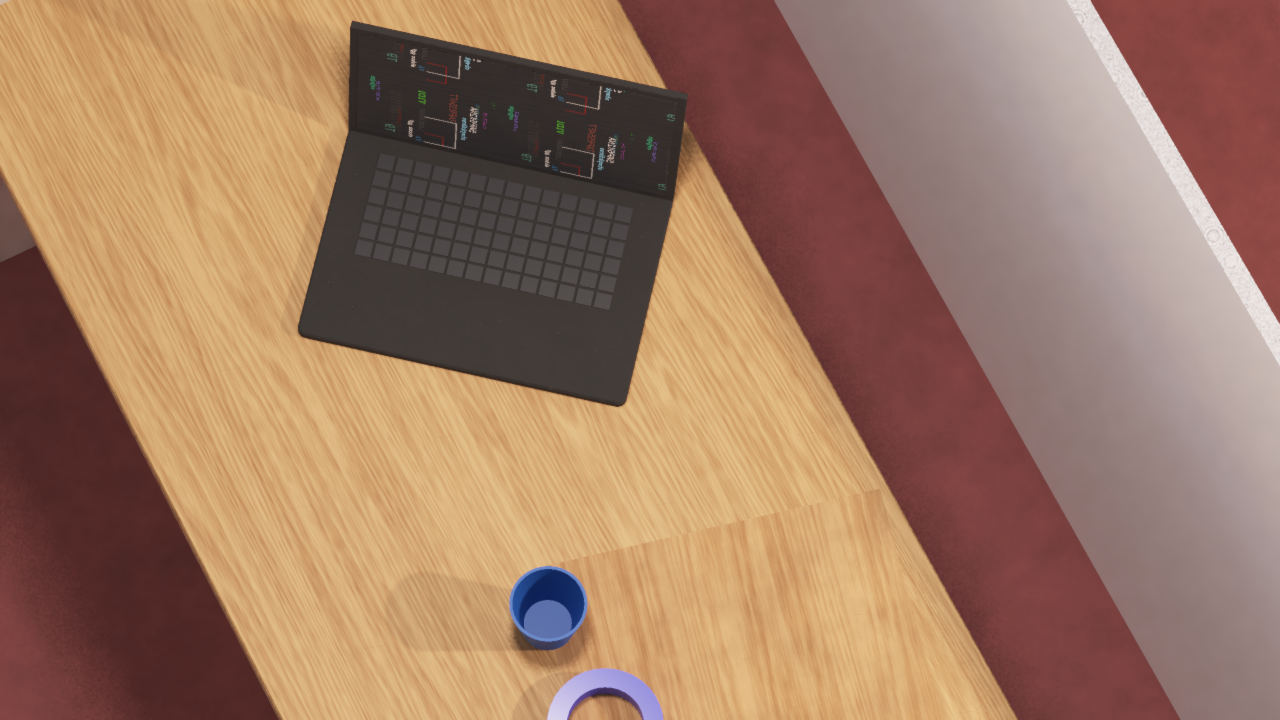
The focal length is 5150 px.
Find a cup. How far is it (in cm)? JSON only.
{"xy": [548, 606], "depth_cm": 508.9}
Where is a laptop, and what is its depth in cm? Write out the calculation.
Location: (495, 215)
Endpoints: (335, 181), (660, 252)
Apparent span = sqrt((660 - 335)**2 + (252 - 181)**2) = 333 px
Real span ~ 33.7 cm
Distance = focal length * real span / apparent span = 5150 * 33.7 / 333 = 521.2 cm
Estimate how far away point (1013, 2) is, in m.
5.10
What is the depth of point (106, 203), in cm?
521.3
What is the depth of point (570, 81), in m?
5.05
